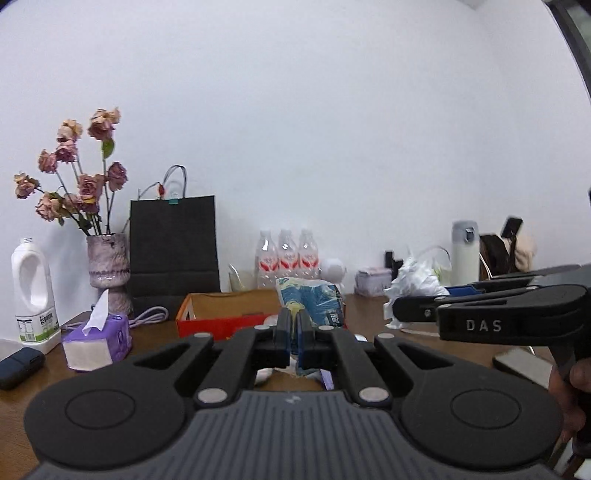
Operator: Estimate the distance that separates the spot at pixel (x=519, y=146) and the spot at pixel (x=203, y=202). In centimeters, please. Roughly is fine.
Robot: 172
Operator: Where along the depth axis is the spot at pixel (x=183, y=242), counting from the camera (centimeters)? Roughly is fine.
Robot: 69
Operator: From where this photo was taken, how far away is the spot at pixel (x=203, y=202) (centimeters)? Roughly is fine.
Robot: 70
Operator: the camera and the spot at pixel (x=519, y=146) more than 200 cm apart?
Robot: No.
